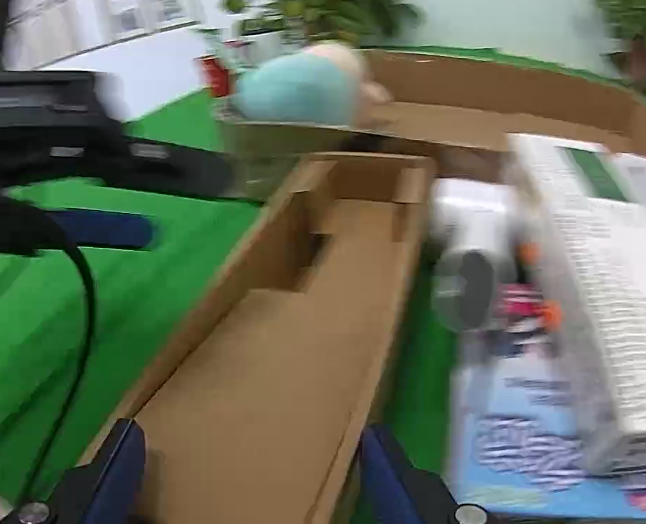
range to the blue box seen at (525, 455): 14 centimeters.
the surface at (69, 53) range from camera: 163 centimeters.
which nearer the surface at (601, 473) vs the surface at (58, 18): The surface at (601, 473).
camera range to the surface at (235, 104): 37 centimeters.
